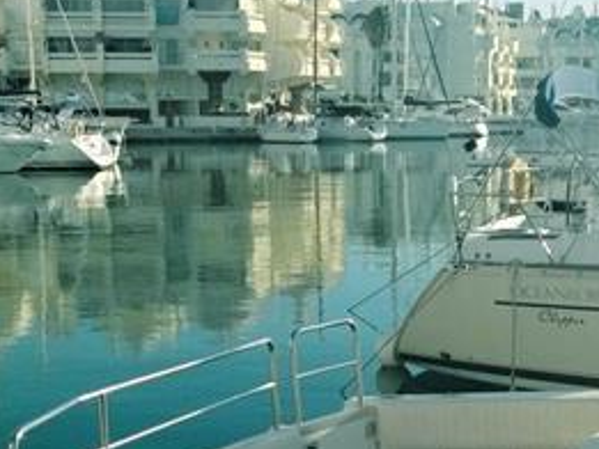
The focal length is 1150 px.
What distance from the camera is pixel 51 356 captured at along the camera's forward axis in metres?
15.8

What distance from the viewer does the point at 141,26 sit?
246ft

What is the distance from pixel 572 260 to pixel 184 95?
68133 mm

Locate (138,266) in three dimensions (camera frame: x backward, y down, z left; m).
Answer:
(-23.97, 0.88, 3.34)

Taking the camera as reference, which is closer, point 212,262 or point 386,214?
point 212,262

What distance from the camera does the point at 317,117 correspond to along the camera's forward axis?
74891mm

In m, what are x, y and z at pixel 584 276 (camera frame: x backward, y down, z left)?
(-12.29, 0.55, -3.07)

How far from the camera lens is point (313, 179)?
154ft

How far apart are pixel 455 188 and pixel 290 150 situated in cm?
5419

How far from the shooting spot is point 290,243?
27174 millimetres

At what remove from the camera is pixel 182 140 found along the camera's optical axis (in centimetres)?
7356

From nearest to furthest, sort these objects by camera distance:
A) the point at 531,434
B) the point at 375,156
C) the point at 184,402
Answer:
the point at 531,434 → the point at 184,402 → the point at 375,156

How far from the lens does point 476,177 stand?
47.9 feet

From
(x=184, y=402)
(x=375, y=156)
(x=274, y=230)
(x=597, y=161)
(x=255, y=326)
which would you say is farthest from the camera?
(x=375, y=156)

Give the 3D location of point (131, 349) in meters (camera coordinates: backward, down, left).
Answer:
(-16.08, 1.74, 2.33)

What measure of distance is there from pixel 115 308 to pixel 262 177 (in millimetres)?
29565

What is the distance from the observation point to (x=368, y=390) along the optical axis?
45.5 feet

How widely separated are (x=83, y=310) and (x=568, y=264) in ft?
30.7

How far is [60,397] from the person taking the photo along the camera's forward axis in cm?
1357

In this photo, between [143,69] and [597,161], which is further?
[143,69]

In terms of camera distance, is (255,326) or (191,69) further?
(191,69)

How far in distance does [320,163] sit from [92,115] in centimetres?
2153

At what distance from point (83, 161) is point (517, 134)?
114 ft
